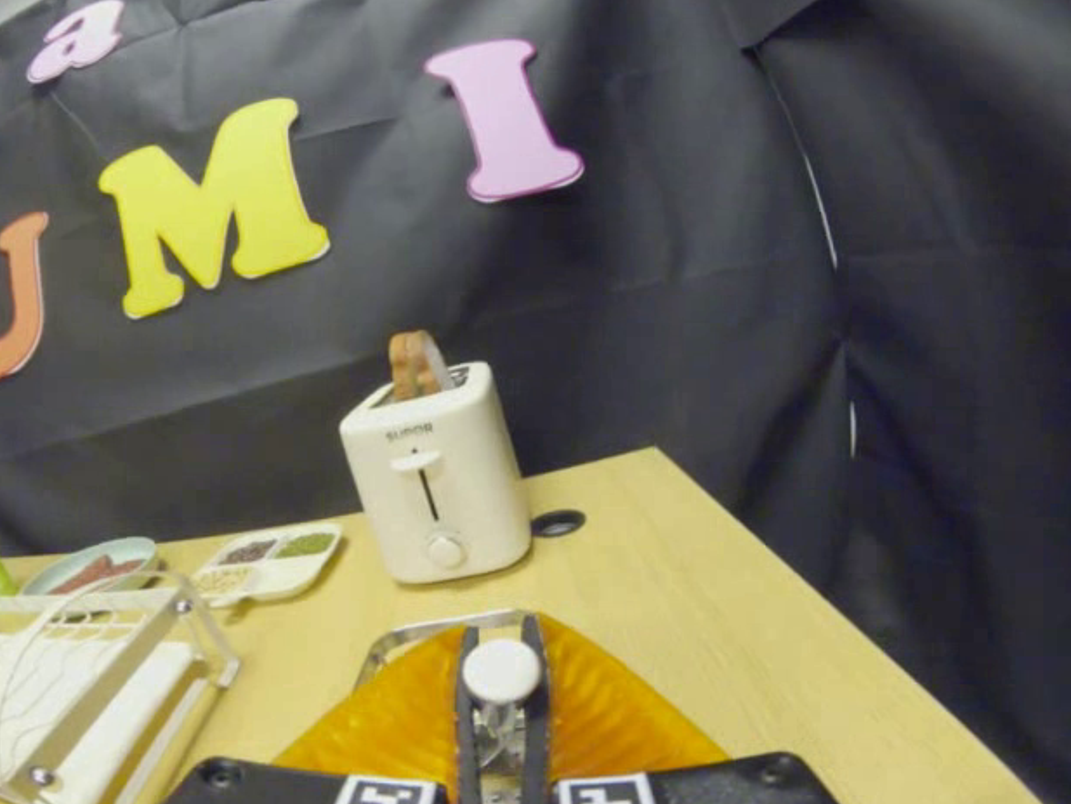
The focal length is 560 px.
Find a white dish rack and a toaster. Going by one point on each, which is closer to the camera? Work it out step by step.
White dish rack: pixel (113, 672), depth ~ 22.4 cm
Toaster: pixel (429, 441), depth ~ 40.5 cm
Compare the depths: 22.4 < 40.5
Answer: white dish rack
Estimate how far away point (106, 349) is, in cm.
71.2
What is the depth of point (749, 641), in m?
0.267
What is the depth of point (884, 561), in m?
0.755
